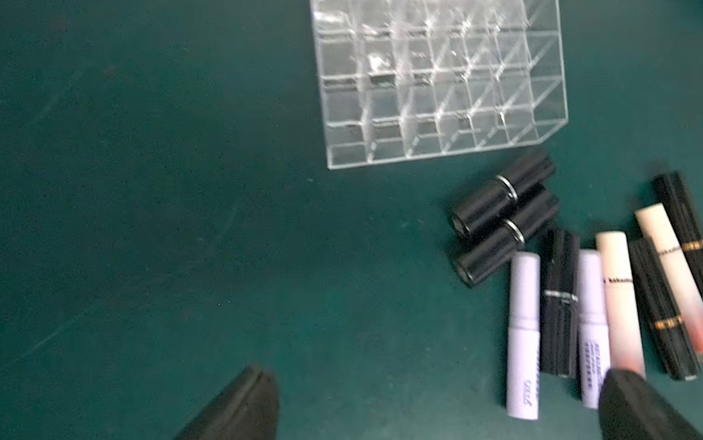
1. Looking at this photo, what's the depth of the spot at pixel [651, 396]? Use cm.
It's 7.8 centimetres away.
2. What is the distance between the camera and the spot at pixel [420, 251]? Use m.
Approximately 0.251 metres.
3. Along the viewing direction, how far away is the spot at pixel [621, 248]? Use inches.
Approximately 9.5 inches.
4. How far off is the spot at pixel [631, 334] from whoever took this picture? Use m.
Roughly 0.233 metres from the viewpoint.
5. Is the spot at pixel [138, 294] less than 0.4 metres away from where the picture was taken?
Yep
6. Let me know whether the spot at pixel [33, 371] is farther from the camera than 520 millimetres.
Nope
